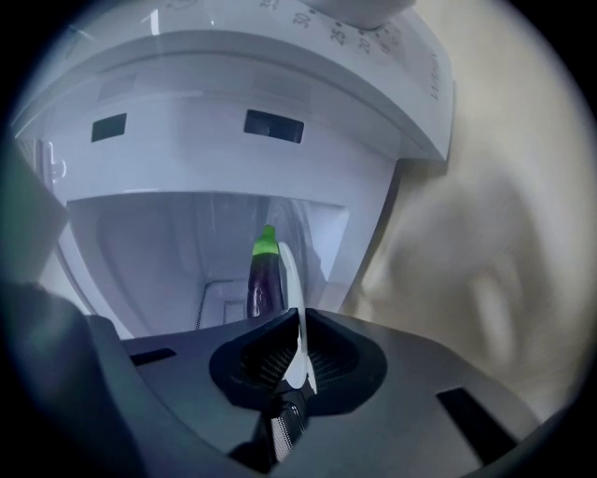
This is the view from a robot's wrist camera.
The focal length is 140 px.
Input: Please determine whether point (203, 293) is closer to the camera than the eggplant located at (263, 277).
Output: No.
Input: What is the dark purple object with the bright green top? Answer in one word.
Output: Eggplant
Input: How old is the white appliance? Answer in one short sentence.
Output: I can't tell its age from the photo.
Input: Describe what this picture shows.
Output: A gripper camera's fisheye view shows a dark purple eggplant with a green top in front of the open cavity of a white appliance with a numbered dial.
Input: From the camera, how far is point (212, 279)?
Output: About 343 millimeters.
